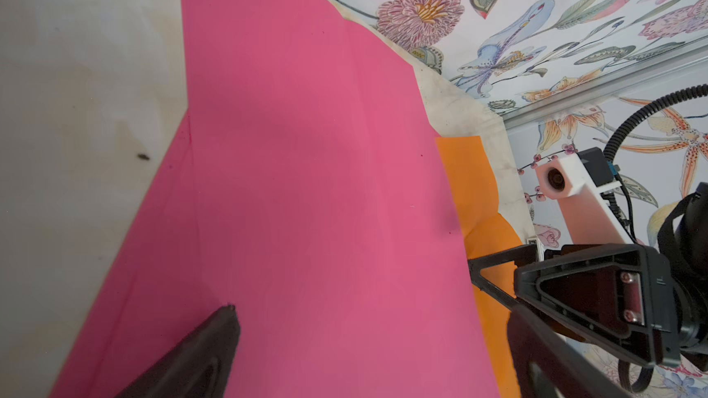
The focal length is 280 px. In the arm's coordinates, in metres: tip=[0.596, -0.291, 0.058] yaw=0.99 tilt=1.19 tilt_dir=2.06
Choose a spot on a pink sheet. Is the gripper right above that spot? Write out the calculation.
Pink sheet: pixel (296, 218)
Going straight down, the gripper lands at: (306, 323)
Offset right in the image ≈ -0.012 m
Offset up in the image ≈ 0.040 m
Image right, in the arm's axes = (cos(yaw), sin(yaw)) = (cos(0.99), sin(0.99)) = (0.549, 0.836)
Image up, in the arm's axes = (-sin(yaw), cos(yaw)) = (-0.836, 0.549)
Move = offset right × image right + offset up × image up = -0.012 × (0.549, 0.836) + 0.040 × (-0.836, 0.549) = (-0.040, 0.012) m
New position = tip + move = (0.596, -0.291) + (-0.040, 0.012) = (0.556, -0.279) m
Length of the move = √((-0.040)² + 0.012²) = 0.042 m
Lined up (within 0.02 m)? 0.042 ≥ 0.02, so no
